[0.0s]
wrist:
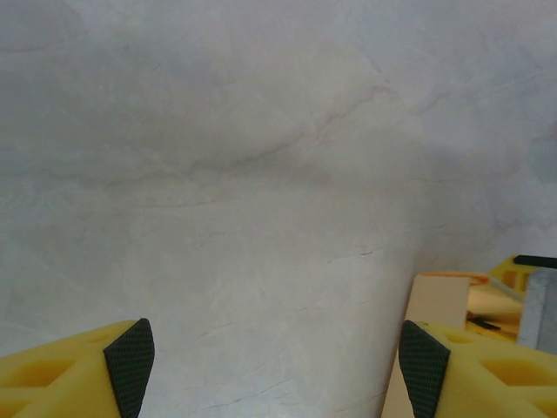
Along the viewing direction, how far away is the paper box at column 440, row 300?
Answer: ~0.191 meters
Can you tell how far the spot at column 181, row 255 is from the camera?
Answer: ~0.147 meters
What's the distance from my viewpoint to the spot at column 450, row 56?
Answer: ~0.250 meters
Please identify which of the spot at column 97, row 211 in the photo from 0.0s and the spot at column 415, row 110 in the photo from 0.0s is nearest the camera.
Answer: the spot at column 97, row 211 in the photo from 0.0s
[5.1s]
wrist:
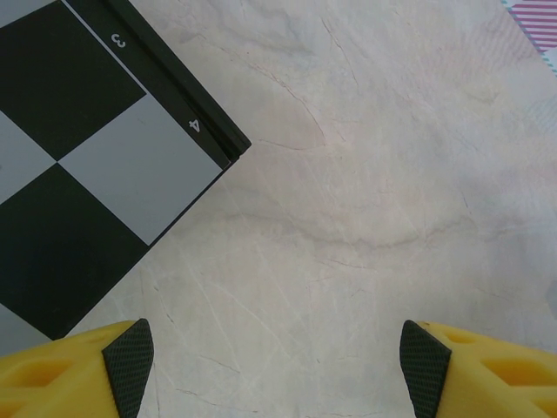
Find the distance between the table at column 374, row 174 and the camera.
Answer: ~0.242 meters
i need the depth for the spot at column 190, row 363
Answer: ~0.163 meters
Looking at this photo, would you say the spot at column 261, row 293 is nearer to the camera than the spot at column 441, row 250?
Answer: yes
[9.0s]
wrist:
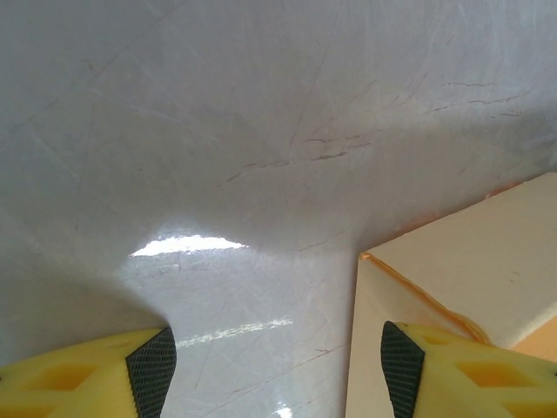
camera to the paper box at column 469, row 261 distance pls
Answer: ~0.100 meters
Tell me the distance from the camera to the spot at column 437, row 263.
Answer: ~0.100 meters
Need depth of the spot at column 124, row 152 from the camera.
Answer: ~0.063 meters
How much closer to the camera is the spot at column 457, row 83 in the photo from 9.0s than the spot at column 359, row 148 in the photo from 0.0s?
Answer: 0.106 meters
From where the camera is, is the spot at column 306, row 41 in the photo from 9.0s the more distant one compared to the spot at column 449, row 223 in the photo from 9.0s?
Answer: no
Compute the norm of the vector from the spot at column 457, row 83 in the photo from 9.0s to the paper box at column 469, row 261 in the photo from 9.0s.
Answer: ~0.051 meters
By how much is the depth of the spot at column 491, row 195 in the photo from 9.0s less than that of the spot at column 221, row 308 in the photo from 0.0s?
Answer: 0.023 meters
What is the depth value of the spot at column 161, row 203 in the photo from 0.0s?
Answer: ~0.145 meters
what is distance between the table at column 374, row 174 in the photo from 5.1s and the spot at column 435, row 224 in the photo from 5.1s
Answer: ~0.075 meters
